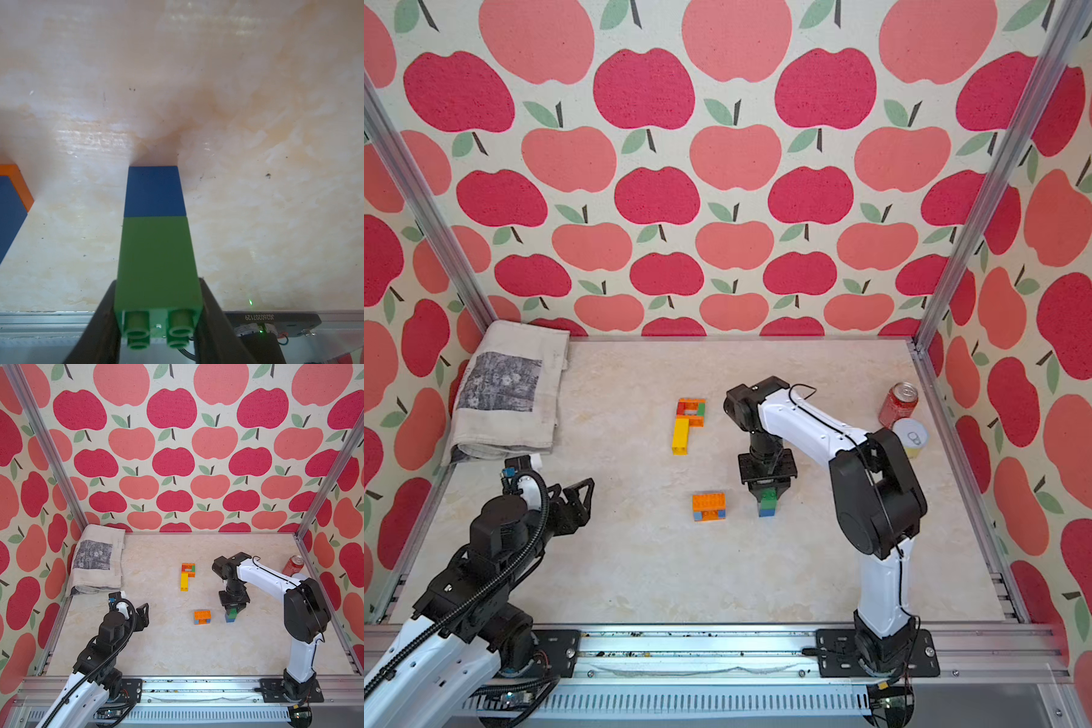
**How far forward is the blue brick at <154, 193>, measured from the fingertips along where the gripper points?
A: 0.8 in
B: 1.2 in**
B

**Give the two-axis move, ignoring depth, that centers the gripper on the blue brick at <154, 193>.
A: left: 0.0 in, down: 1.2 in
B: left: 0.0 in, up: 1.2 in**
B

